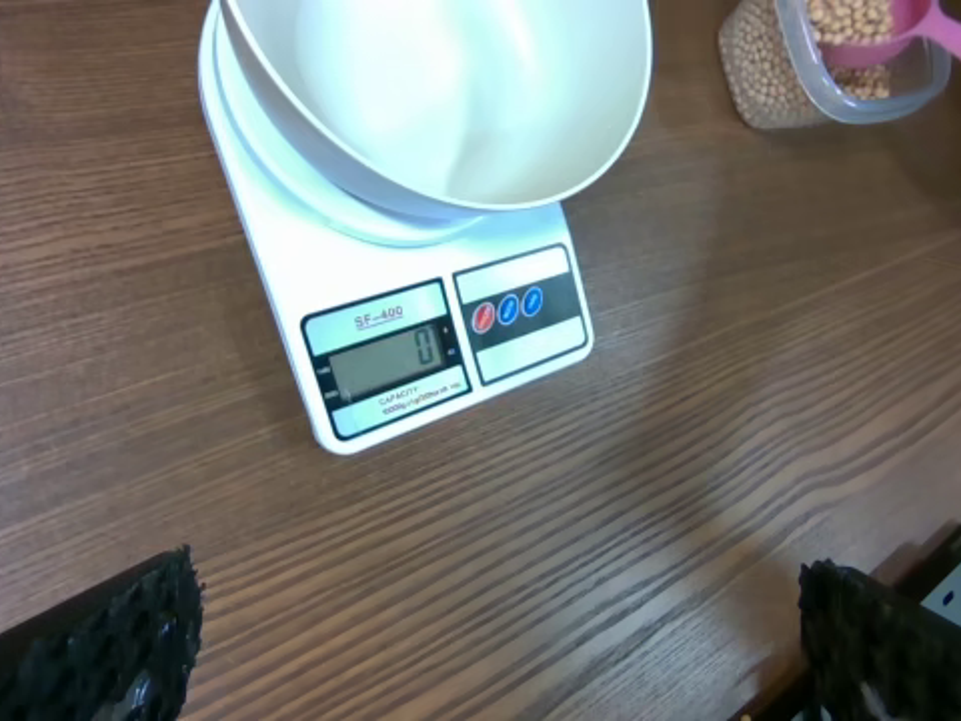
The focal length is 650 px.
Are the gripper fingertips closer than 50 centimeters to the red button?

Yes

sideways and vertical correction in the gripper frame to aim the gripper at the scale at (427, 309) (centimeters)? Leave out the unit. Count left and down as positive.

+3.9, +3.5

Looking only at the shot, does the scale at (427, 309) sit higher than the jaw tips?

Yes

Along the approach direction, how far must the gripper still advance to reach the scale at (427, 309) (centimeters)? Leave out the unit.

20.1

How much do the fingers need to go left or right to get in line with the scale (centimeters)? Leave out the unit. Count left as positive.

+3.9

